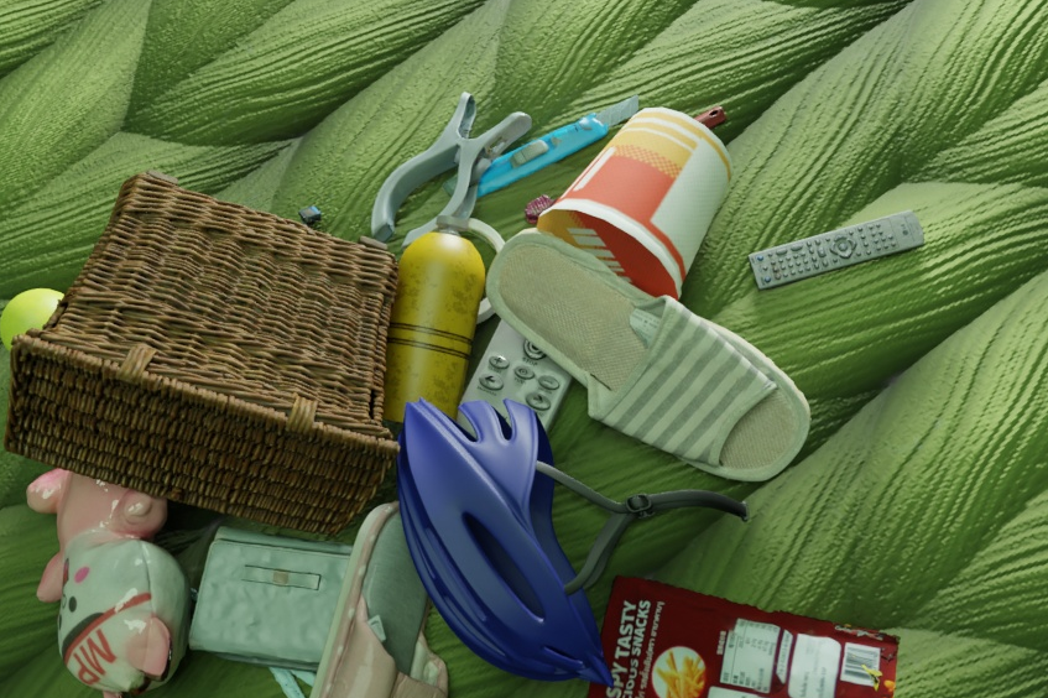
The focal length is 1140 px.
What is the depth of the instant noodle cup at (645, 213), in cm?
88.9
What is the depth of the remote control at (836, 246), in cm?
90.7
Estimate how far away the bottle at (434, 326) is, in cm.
88.6
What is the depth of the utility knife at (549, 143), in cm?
97.2
